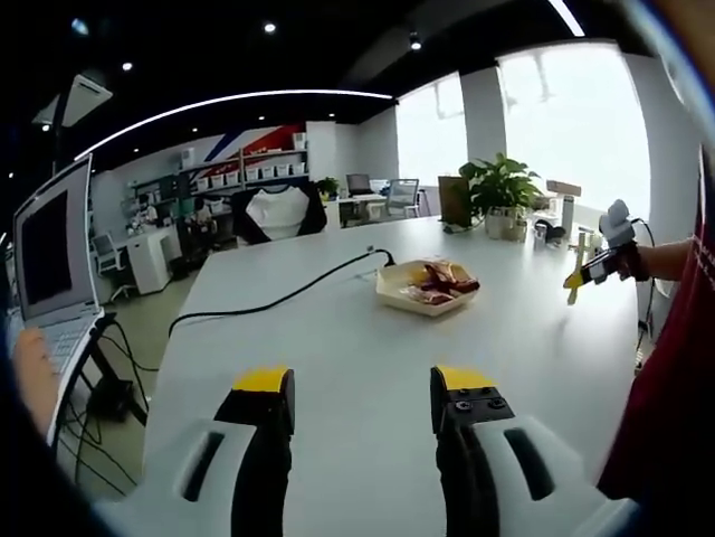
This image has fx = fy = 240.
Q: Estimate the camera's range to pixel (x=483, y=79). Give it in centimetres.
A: 189.5 centimetres
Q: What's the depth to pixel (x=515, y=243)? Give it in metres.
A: 0.787 metres
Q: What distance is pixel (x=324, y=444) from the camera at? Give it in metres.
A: 0.179 metres
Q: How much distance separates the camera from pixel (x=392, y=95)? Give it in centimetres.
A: 332.0 centimetres
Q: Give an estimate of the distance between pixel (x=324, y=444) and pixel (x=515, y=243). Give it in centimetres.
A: 91.7 centimetres
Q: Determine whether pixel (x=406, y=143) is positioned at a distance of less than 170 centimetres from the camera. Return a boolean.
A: false
